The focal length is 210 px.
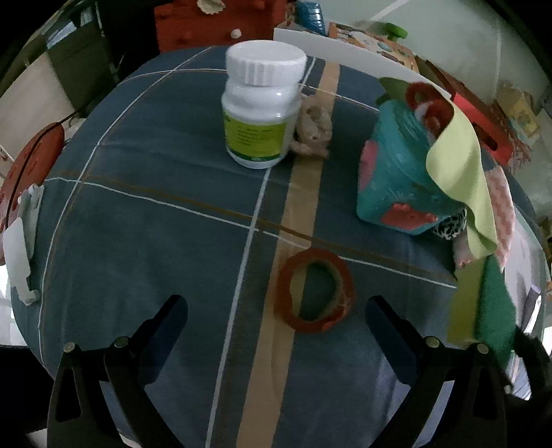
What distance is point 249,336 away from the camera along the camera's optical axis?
0.128m

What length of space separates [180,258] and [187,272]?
0.012 m

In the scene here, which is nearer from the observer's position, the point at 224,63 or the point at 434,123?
the point at 434,123

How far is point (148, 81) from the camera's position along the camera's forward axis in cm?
21.2

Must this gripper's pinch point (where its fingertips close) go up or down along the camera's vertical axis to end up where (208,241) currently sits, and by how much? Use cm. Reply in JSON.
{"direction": "up", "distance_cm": 3.2}

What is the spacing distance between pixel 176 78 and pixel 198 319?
30.8 centimetres

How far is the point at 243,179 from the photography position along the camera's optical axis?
168mm

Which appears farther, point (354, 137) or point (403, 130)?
point (354, 137)

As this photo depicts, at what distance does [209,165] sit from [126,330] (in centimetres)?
14.9

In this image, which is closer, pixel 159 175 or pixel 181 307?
pixel 181 307

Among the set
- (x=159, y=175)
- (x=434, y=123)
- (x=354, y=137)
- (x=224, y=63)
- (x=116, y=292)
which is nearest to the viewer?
(x=434, y=123)

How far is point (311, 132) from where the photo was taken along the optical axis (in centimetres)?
16.2

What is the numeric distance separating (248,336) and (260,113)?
0.476 feet

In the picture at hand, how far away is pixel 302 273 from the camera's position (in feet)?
0.482

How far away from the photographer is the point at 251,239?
15.1 cm

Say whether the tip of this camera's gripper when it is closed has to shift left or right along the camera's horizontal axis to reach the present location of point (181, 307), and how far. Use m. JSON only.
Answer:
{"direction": "left", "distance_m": 0.048}

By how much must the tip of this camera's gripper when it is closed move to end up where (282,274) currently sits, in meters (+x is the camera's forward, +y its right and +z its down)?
(0.004, 0.005, -0.011)

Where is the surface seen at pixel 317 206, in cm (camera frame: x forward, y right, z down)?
(16.5, 3.4, -2.4)

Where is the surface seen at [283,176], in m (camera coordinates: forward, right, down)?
(0.172, 0.007, -0.050)

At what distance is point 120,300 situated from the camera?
12.3 cm

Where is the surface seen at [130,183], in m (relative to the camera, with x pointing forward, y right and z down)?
(0.155, -0.129, -0.049)

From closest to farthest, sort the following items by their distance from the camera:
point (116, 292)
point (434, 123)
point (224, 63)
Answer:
point (434, 123)
point (116, 292)
point (224, 63)

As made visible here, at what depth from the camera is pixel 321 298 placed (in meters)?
0.142

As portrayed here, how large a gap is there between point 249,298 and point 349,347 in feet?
0.262

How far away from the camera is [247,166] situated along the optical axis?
0.170 m

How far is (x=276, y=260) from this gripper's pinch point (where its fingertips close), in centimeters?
2.5

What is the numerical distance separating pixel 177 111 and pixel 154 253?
0.529ft
